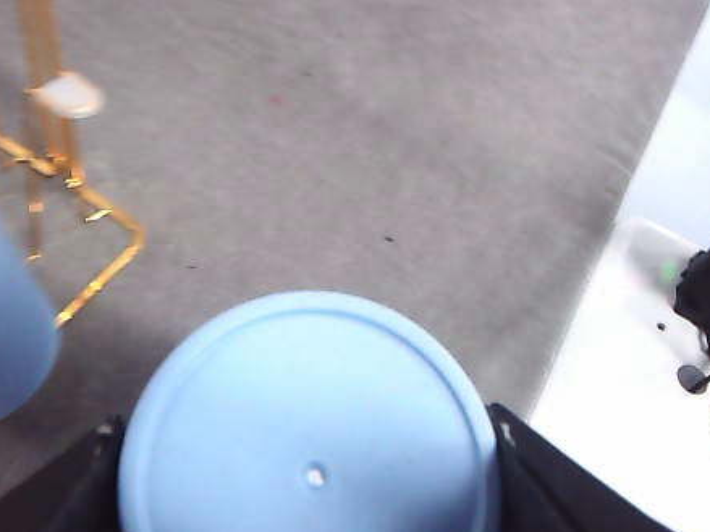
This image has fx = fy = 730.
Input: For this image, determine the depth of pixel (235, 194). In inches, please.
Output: Along the camera's viewing axis, pixel (235, 194) is 18.9 inches out.
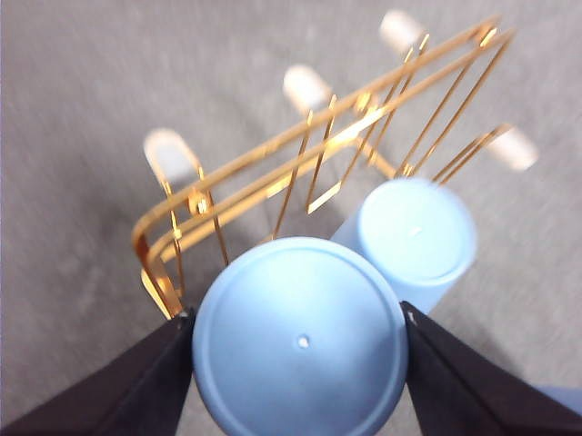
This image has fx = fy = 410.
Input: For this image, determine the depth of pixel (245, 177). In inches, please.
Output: Along the camera's viewing axis, pixel (245, 177) is 14.8 inches out.
